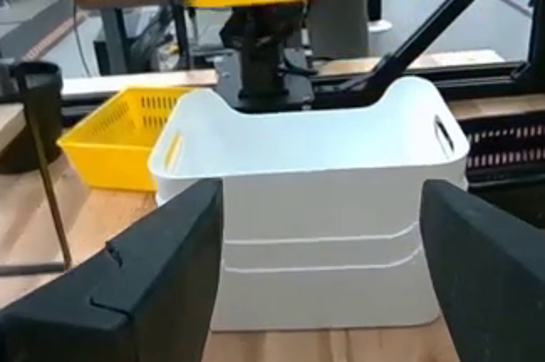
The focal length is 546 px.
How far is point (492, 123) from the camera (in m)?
0.52
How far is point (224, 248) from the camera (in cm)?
34.3
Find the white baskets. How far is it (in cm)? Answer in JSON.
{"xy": [319, 200], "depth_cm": 32.2}
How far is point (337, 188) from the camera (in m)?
0.32
